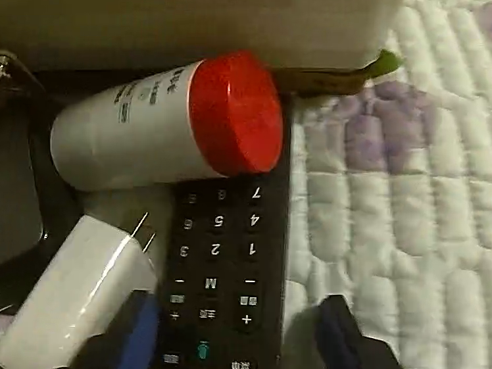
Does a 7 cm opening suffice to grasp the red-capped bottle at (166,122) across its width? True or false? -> True
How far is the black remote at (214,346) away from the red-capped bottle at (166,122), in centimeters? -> 6.4 cm
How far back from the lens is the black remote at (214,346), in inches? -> 4.3 in
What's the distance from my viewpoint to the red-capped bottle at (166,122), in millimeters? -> 109 mm
